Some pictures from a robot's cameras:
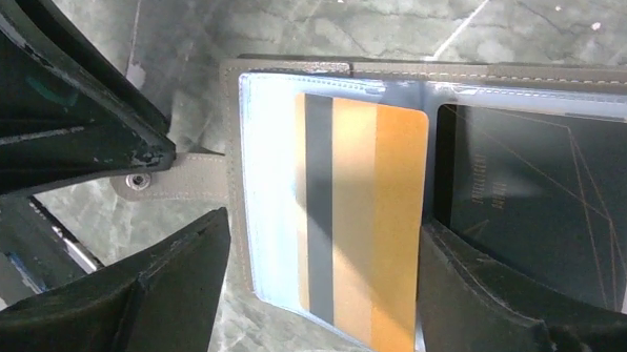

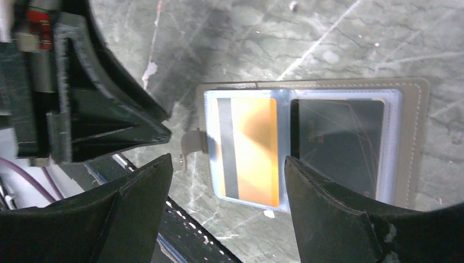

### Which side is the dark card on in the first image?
right

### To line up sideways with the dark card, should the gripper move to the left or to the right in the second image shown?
right

